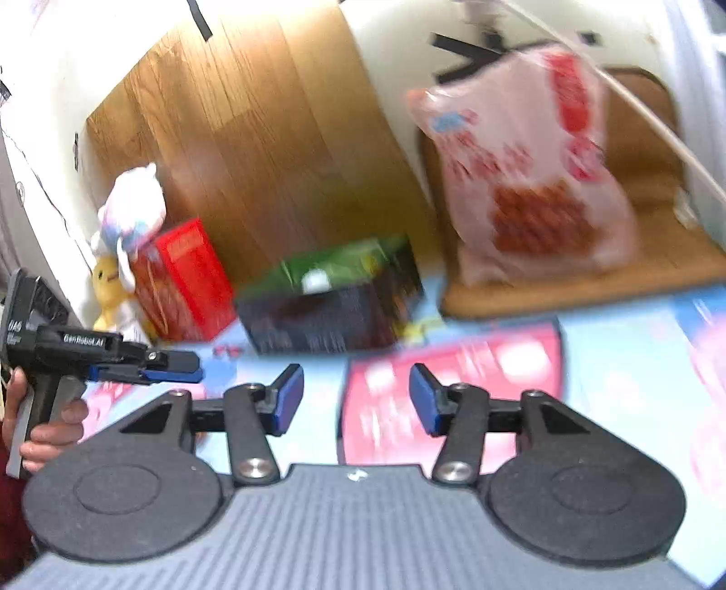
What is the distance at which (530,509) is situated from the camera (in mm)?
41

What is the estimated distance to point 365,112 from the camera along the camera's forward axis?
39.0 centimetres

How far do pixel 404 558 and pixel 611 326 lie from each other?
0.941 ft

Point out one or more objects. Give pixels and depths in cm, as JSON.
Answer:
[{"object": "wooden panel", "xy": [254, 136], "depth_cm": 46.1}, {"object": "patterned blue-and-pink mat", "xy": [613, 363], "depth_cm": 19.5}, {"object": "wooden board", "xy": [590, 286], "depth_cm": 26.8}, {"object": "plush toy", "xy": [132, 208], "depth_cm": 48.8}, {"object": "green snack packets", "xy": [345, 263], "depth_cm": 44.9}, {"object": "red box", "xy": [191, 277], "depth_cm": 51.5}]

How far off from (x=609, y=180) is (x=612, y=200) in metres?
0.022

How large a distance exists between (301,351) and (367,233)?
0.203 m

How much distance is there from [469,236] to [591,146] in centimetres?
17.9

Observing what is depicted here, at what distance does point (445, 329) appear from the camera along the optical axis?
331 millimetres

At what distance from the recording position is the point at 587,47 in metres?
0.243

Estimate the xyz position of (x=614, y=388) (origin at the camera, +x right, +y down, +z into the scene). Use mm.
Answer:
(184, 69, 178)

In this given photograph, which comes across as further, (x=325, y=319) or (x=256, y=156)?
(x=256, y=156)

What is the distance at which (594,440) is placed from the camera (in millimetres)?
56

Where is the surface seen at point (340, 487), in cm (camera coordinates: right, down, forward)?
(-0.2, 3.3, 5.0)

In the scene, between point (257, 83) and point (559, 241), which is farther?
point (257, 83)

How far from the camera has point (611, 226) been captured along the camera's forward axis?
0.276 meters

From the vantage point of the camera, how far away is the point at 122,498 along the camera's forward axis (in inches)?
1.55

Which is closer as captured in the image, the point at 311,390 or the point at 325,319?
the point at 311,390

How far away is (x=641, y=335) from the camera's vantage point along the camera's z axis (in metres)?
0.200
